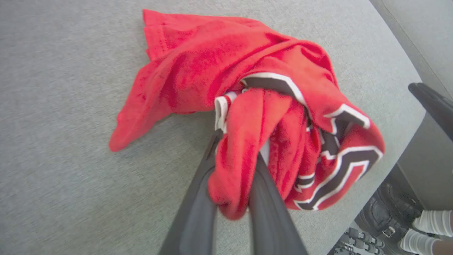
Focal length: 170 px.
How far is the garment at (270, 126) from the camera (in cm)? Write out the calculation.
Real span ≈ 19.9 cm
Edges: (131, 90), (382, 155)
Apparent span = √((382 − 131)² + (155 − 90)²) = 259 px
Distance = focal length × real span / apparent span = 170 × 19.9 / 259 = 13.1 cm
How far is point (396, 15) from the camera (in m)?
0.51
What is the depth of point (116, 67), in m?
0.17
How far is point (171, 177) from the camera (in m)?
0.16
